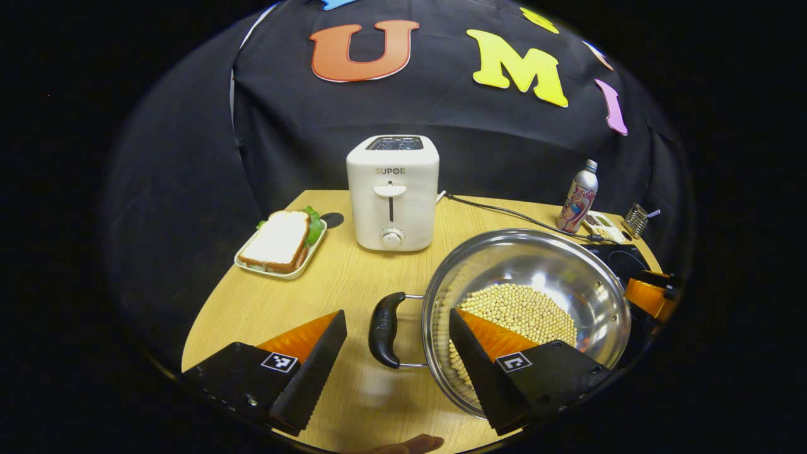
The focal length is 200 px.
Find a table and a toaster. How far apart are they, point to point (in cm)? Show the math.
Table: pixel (328, 291), depth ≈ 23.9 cm
Toaster: pixel (392, 189), depth ≈ 23.0 cm
Gap in the image plane ≈ 16.6 cm
Depth gap = 23.9 − 23.0 = 0.9 cm
Total distance = √(gap in the image plane² + depth gap²) = √(16.6² + 0.9²) = 16.6 cm
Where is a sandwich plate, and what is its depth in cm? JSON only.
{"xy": [280, 243], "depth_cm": 25.9}
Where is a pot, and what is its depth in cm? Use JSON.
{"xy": [526, 308], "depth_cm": 20.1}
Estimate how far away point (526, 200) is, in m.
0.546
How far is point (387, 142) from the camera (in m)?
0.317
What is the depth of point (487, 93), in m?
0.393
